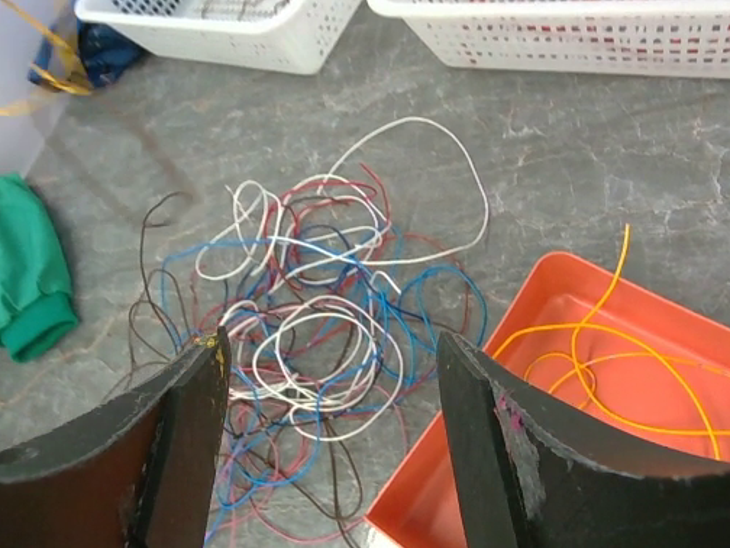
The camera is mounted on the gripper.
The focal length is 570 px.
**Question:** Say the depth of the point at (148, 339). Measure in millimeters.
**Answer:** 523 mm

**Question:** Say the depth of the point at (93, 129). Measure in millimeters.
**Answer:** 710 mm

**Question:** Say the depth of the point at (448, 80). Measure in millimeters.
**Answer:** 524 mm

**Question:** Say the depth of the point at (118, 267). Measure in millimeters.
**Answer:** 581 mm

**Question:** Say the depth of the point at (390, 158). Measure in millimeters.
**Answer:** 510 mm

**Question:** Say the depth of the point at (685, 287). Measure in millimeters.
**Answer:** 375 mm

